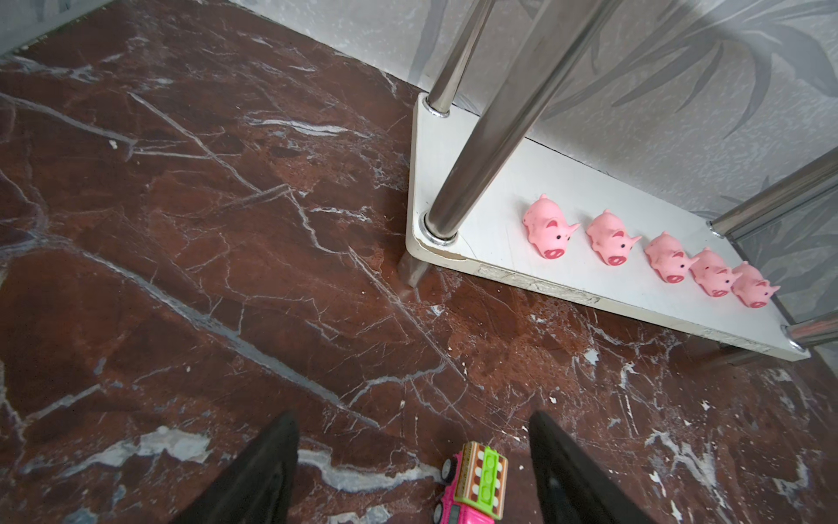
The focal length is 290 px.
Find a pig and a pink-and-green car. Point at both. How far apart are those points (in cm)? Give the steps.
Pig: at (545, 222), depth ≈ 23.2 cm
Pink-and-green car: at (475, 468), depth ≈ 17.1 cm
Offset in the image plane ≈ 15.6 cm
Depth offset = 23.2 - 17.1 = 6.1 cm
Distance = √(offset in the image plane² + depth offset²) = √(15.6² + 6.1²) = 16.8 cm
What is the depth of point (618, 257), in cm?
26.6
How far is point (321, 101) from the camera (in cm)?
35.1
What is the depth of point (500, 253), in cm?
22.8
